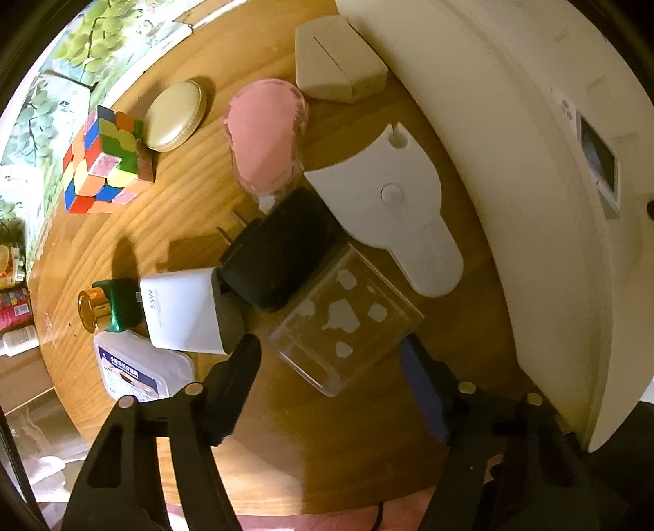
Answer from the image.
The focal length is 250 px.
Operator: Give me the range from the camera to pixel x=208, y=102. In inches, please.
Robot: 4.9 in
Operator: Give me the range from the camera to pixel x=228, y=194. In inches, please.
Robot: 5.2 in
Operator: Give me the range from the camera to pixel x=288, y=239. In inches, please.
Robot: 4.3 in
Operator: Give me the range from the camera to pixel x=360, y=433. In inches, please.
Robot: 5.6 in
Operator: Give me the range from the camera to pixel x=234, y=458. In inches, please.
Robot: 6.3 in
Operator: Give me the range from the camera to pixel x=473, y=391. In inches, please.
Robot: 2.7 in
